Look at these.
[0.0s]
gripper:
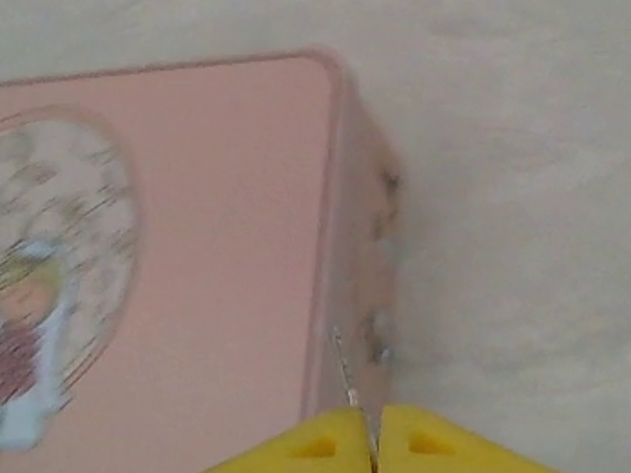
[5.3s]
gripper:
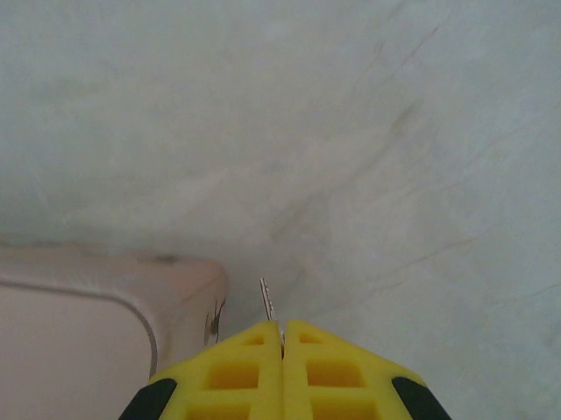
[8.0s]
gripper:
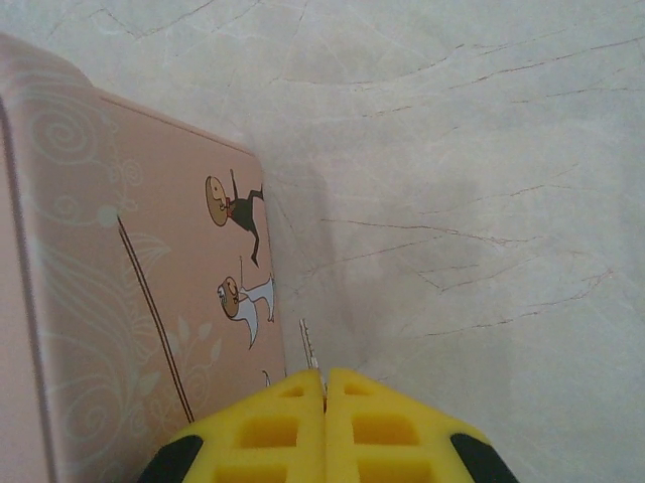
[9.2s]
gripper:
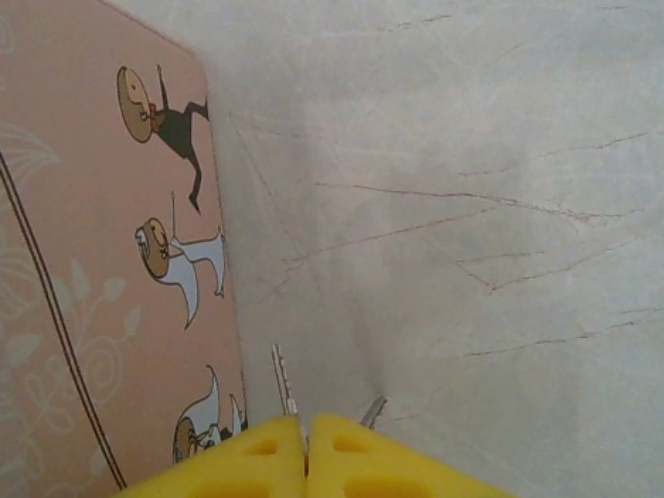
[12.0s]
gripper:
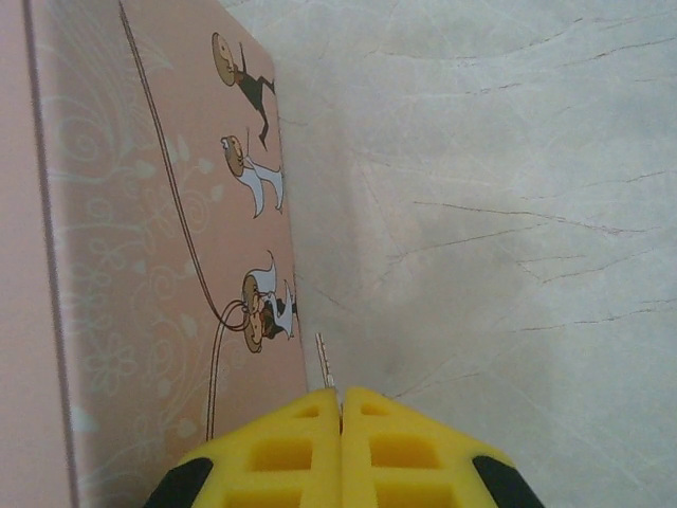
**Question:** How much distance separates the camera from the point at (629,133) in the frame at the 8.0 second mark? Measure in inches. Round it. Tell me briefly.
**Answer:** About 4in.

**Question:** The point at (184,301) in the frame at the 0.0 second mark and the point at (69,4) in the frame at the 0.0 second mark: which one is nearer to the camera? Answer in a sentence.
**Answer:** The point at (184,301) in the frame at the 0.0 second mark is closer to the camera.

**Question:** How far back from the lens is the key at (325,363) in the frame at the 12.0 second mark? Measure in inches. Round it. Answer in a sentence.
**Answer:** The depth is 5in.

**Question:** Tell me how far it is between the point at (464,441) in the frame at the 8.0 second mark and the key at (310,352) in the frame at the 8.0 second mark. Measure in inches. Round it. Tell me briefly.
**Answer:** Roughly 3in.

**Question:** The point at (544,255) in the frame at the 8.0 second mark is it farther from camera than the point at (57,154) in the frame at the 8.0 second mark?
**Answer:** yep

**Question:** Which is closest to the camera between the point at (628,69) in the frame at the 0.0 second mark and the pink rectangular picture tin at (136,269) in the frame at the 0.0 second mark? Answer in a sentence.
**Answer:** It's the pink rectangular picture tin at (136,269) in the frame at the 0.0 second mark.

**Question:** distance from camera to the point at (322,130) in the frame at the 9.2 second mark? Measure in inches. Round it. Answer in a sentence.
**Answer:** Its depth is about 5in.

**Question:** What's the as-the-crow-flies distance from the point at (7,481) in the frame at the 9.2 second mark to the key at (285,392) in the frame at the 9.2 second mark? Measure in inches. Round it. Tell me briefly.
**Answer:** approx 3in

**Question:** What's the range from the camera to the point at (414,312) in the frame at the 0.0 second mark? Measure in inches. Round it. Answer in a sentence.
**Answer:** I'd estimate 11in.

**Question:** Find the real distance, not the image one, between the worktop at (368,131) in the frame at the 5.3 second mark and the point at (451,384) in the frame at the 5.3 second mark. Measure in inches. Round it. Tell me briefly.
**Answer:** ~5in

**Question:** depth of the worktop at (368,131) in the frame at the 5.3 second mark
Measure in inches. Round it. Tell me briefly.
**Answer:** Roughly 7in.

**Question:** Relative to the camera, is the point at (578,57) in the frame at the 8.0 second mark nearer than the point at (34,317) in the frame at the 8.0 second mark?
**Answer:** nope

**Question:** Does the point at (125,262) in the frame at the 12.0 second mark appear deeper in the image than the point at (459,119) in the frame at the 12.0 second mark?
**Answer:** nope

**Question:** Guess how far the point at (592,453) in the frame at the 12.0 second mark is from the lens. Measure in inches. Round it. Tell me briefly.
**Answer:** Maybe 5in.

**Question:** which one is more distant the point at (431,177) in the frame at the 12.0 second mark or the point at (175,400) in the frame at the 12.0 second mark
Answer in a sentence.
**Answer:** The point at (431,177) in the frame at the 12.0 second mark is further.

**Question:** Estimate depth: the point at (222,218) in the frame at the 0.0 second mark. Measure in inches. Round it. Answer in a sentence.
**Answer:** I'd say 9in.

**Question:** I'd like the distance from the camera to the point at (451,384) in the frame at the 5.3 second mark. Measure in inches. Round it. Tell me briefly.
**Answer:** Looks like 6in.

